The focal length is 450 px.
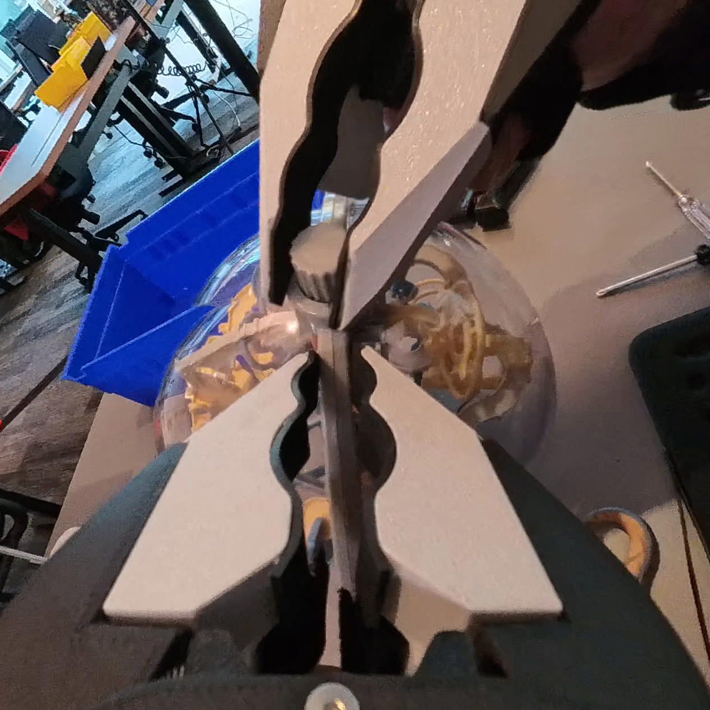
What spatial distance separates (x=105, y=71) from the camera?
2172mm

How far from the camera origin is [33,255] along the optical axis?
8.607 feet

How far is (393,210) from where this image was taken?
0.409 feet

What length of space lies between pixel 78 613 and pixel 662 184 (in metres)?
0.413

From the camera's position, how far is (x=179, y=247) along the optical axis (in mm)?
590

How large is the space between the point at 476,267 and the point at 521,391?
0.049 metres

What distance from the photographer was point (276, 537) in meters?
0.071

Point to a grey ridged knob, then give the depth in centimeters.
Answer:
(314, 262), 13.6 centimeters

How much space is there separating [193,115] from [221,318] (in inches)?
148.02

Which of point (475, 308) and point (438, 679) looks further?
point (475, 308)

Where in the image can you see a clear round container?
(492,344)

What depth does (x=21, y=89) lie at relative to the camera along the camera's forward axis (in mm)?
4418

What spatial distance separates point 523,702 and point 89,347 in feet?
1.844

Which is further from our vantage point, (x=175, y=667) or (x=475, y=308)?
(x=475, y=308)

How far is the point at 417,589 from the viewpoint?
0.208ft

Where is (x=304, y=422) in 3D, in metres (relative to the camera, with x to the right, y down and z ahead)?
(-0.012, 0.016, 0.103)

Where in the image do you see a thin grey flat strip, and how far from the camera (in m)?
(337, 473), 0.131 m

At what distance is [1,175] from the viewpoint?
90.72 inches

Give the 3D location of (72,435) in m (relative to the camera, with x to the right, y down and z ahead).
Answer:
(-1.434, 0.417, 2.204)
